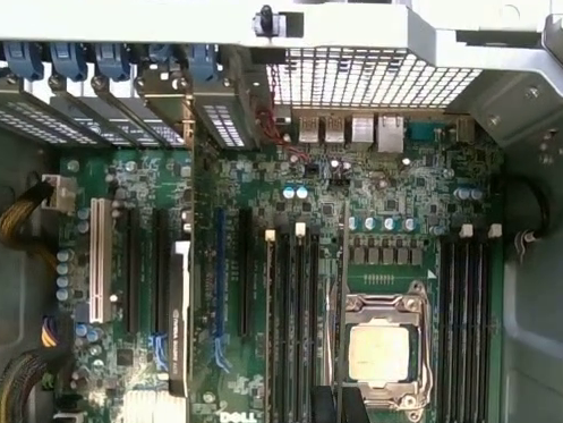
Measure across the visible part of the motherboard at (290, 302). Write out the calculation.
True size ~ 30.6 cm
Opposite edges: (73, 316), (499, 290)
Apparent size = sqrt((499 - 73)**2 + (316 - 290)**2) = 427 px
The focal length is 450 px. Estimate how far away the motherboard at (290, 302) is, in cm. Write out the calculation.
Distance from the camera = focal length * true size / apparent size = 450 * 30.6 / 427 = 32.2 cm
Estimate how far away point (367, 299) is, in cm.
31.9
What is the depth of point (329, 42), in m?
0.171
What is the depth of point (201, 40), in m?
0.169
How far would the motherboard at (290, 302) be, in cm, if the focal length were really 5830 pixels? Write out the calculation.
Distance from the camera = focal length * true size / apparent size = 5830 * 30.6 / 427 = 417.8 cm
